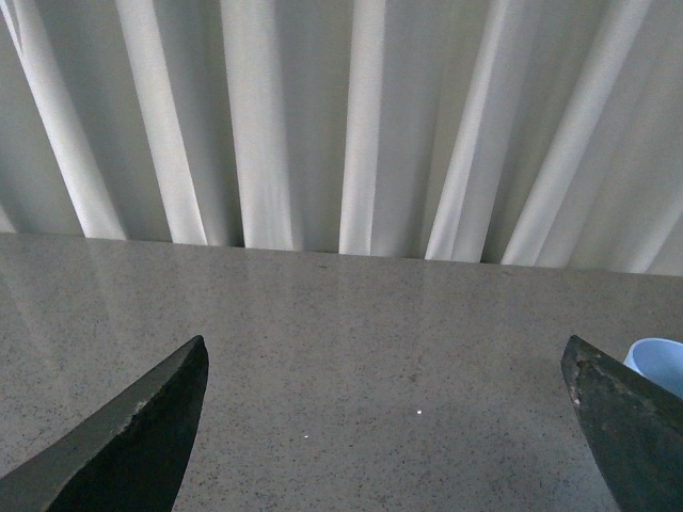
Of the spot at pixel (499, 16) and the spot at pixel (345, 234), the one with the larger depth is the spot at pixel (345, 234).
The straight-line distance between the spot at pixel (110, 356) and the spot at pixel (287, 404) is 8.5 inches.
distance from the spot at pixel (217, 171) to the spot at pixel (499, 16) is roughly 16.4 inches
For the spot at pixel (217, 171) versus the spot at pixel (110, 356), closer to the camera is the spot at pixel (110, 356).
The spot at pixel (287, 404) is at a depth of 16.6 inches.
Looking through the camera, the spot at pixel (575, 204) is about 23.4 inches away.
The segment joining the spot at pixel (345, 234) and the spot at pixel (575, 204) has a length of 13.1 inches.
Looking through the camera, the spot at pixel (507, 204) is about 24.9 inches away.
